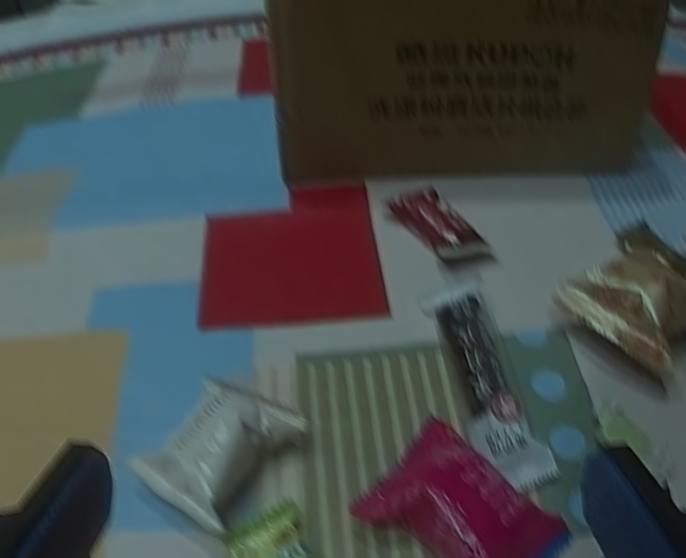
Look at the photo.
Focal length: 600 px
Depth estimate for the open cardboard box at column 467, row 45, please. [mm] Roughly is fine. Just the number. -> 302
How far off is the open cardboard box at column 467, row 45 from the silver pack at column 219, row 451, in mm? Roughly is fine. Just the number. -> 237
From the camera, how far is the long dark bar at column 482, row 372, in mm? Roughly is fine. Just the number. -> 250
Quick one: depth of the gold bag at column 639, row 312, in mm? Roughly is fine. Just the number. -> 251
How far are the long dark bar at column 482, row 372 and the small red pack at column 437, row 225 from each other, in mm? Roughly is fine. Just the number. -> 97
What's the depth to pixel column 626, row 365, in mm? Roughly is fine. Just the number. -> 269
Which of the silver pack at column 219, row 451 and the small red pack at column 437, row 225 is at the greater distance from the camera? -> small red pack
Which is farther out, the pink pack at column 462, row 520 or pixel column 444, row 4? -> pixel column 444, row 4
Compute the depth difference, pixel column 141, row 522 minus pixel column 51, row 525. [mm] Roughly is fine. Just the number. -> 137
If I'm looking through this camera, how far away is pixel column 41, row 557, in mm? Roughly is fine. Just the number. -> 80
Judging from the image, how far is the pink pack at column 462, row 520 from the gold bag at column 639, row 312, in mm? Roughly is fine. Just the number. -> 131
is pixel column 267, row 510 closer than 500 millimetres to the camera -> Yep
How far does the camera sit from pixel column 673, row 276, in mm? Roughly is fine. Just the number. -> 256
